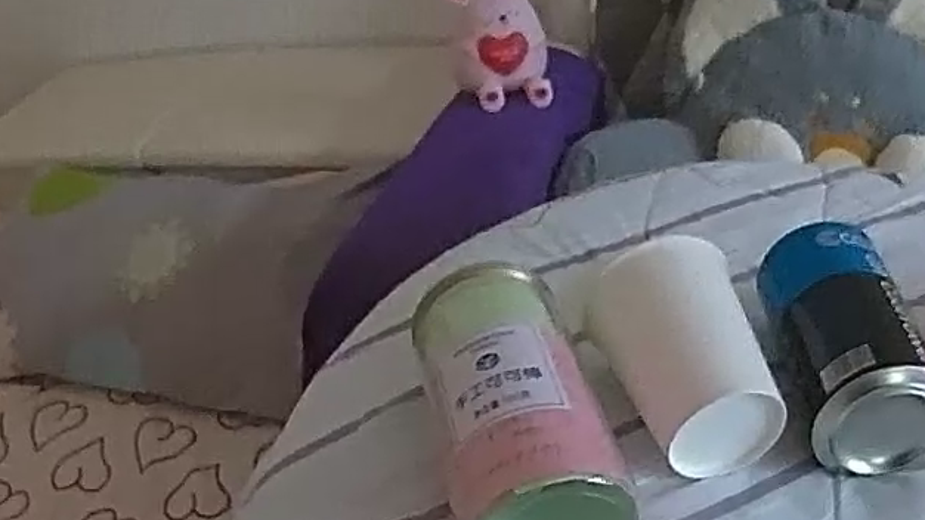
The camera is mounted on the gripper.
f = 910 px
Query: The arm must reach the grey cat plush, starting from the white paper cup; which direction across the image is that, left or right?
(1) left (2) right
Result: (2)
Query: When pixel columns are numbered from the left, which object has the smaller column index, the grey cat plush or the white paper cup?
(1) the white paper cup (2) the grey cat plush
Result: (1)
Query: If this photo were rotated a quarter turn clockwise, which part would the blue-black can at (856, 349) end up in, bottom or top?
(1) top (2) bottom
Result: (2)
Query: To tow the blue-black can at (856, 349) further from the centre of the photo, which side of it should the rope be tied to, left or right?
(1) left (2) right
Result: (2)
